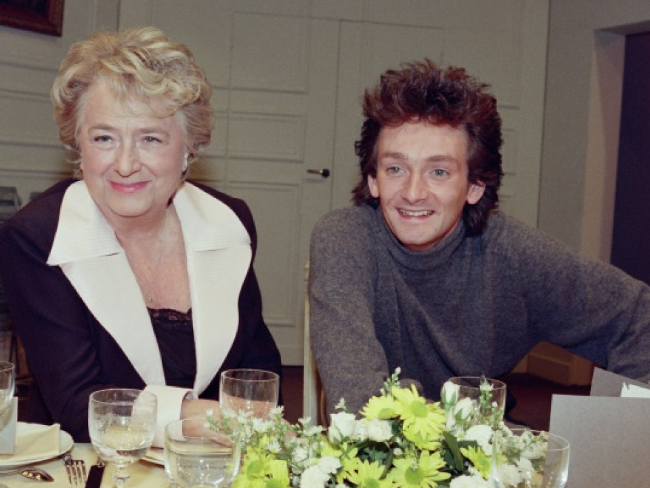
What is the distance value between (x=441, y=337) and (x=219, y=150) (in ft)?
12.1

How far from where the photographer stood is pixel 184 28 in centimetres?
542

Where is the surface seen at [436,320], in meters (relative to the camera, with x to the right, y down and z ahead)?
(0.25, 0.17, 2.06)

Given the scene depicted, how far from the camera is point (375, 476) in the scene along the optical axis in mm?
1038

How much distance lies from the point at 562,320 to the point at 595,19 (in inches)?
154

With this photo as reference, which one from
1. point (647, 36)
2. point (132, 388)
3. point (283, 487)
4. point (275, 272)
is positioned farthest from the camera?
point (647, 36)

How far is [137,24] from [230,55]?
1.91 ft

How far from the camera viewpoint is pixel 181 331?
2079 mm

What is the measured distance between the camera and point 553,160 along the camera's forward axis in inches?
231

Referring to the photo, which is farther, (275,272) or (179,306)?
(275,272)

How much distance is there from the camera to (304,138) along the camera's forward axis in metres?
5.67

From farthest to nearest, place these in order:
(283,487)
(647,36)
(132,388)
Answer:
(647,36), (132,388), (283,487)

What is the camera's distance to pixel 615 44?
5.60m

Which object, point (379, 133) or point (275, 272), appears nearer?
point (379, 133)

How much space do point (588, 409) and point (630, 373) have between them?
971 mm

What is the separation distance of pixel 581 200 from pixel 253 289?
12.7ft

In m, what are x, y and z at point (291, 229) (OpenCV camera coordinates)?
(-0.21, -0.09, 5.66)

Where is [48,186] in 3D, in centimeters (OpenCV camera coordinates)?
(-159, -33, 519)

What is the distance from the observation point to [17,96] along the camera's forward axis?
5047mm

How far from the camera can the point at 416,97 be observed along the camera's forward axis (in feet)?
6.25

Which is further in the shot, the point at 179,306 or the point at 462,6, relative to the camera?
the point at 462,6

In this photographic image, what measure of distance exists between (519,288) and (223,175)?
367 cm

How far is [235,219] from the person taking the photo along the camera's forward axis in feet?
7.35
